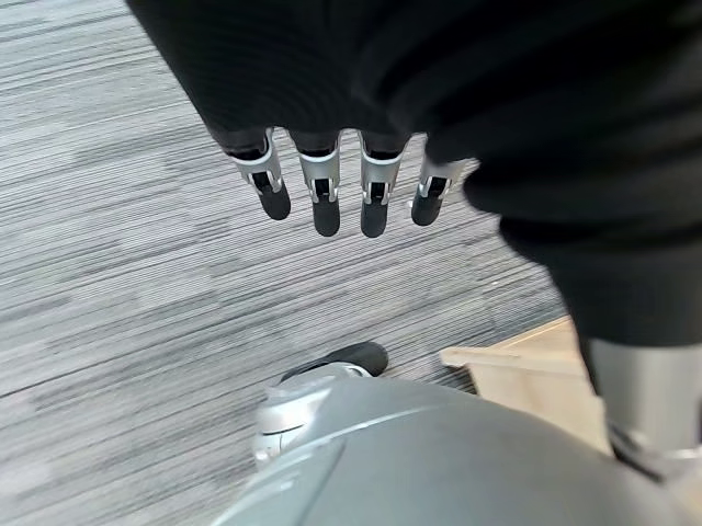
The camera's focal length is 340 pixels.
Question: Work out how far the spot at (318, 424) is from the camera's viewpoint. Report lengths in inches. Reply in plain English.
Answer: The spot at (318, 424) is at a depth of 6.2 inches.

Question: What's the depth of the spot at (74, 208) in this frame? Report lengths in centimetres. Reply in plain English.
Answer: The camera is separated from the spot at (74, 208) by 52.1 centimetres.

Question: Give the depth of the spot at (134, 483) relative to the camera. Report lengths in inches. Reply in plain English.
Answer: The depth of the spot at (134, 483) is 19.3 inches.

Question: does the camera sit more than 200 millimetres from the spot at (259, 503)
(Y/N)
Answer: N

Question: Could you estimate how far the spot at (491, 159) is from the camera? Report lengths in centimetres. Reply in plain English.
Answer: The spot at (491, 159) sits 6.1 centimetres from the camera.

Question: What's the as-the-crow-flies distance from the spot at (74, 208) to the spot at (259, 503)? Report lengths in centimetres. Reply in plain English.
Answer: The straight-line distance between the spot at (74, 208) and the spot at (259, 503) is 59.8 centimetres.

